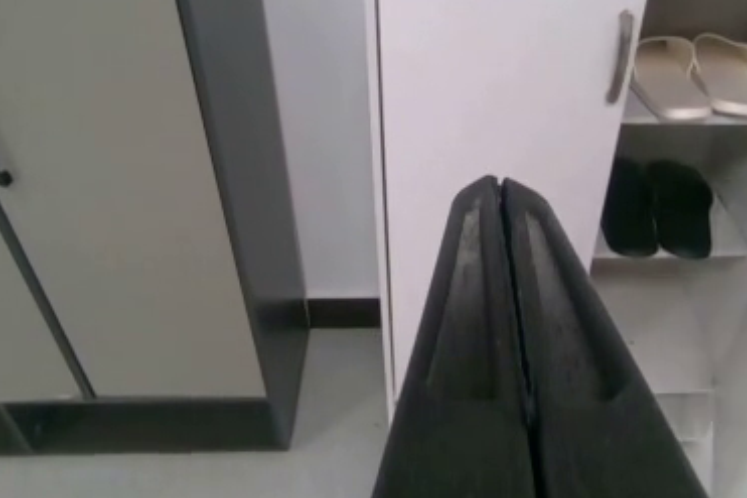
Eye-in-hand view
Prompt: The gripper's maximum opening is 0.04 metres. Is the black slipper at (683, 192) too wide to go between the fingers?
Response: yep

Prompt: Moving the handle at (3, 178) horizontally to reach the black slipper at (683, 192): right or left?
Response: right

